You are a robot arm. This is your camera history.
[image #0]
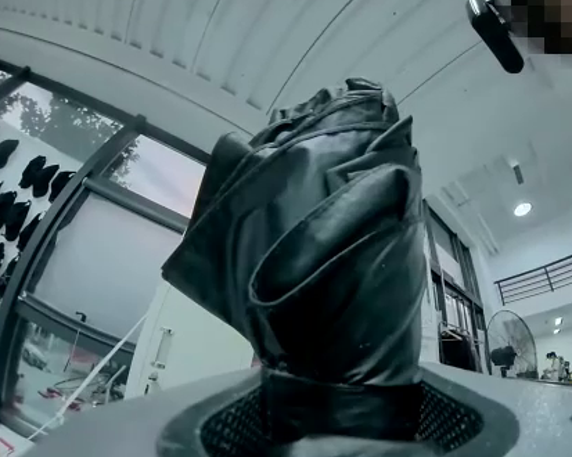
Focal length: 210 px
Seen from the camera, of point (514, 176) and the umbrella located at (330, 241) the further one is point (514, 176).
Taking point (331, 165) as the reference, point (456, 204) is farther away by 152.7 in.
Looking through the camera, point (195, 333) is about 21.7 in away.
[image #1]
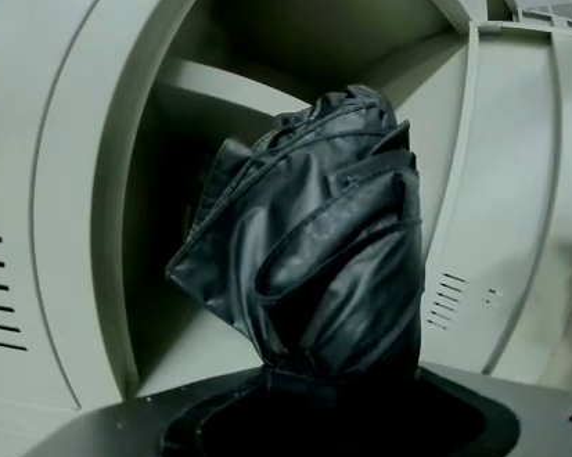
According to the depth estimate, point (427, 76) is 8.6 in from the camera.
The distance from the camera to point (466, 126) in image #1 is 6.3 in.
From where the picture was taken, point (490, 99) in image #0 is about 38.4 in away.
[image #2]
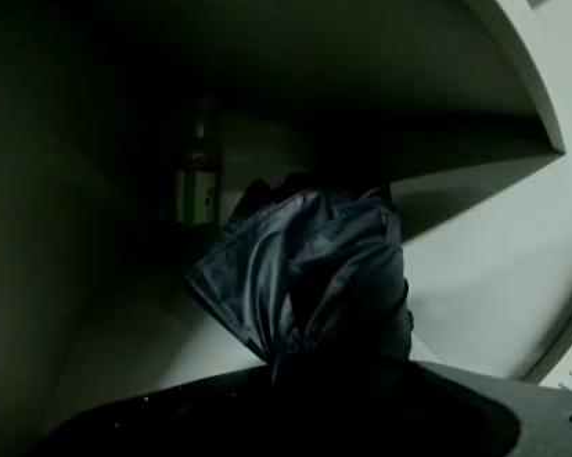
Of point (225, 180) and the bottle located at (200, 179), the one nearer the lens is the bottle located at (200, 179).
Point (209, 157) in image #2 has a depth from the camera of 12.3 in.
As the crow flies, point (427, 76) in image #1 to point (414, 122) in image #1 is 2.9 in.
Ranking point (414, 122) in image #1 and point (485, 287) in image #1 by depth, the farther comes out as point (414, 122) in image #1.
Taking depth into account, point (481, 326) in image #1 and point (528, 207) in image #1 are 5.0 in apart.
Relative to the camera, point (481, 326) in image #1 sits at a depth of 5.2 in.
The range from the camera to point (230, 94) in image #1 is 5.5 in.
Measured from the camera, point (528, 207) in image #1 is 4.4 in away.
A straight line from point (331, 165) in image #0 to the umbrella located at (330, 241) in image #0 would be 1.4 in long.
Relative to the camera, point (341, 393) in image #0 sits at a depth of 2.5 in.
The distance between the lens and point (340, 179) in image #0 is 3.2 in.
